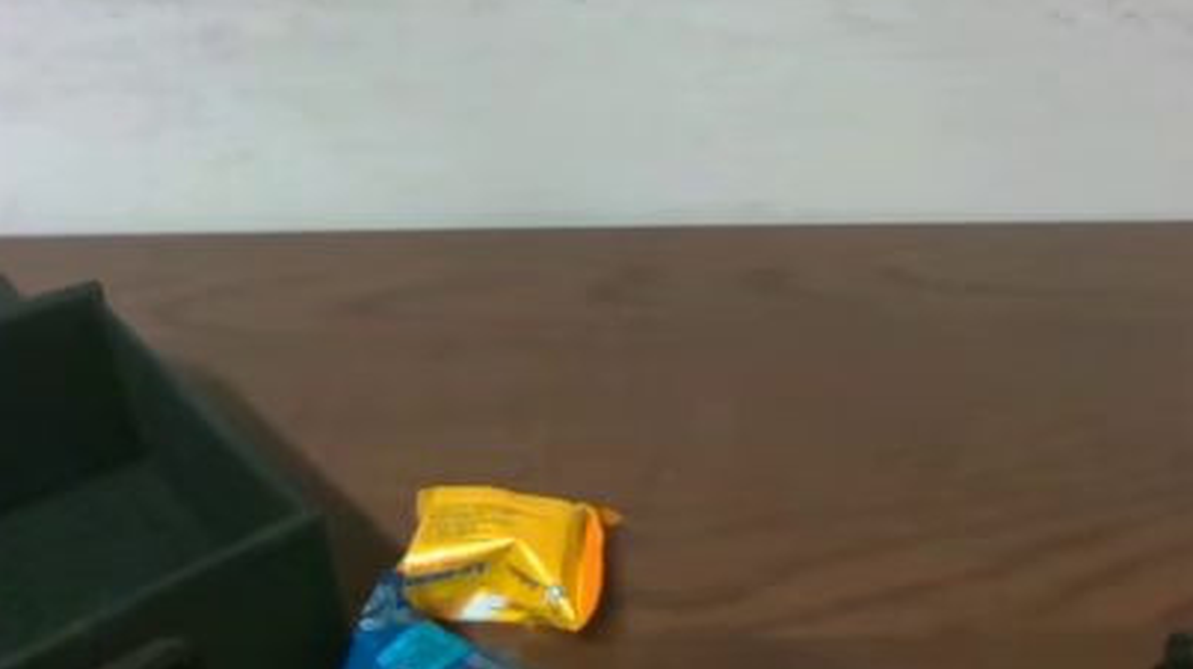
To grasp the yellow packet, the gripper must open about 0.041 metres.
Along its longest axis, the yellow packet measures 0.062 metres.
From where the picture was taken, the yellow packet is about 0.308 metres away.
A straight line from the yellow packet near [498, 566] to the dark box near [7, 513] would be 0.209 metres long.
